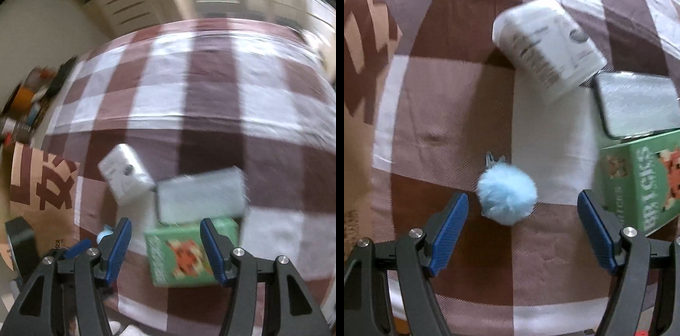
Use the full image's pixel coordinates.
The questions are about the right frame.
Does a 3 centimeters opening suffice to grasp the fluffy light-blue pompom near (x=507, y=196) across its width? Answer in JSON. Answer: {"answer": false}
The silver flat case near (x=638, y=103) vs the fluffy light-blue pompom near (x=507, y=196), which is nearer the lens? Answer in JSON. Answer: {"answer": "fluffy light-blue pompom"}
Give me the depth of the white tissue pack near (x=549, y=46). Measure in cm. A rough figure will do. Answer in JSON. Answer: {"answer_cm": 13}
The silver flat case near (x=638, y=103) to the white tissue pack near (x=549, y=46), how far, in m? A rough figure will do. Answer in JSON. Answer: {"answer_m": 0.12}
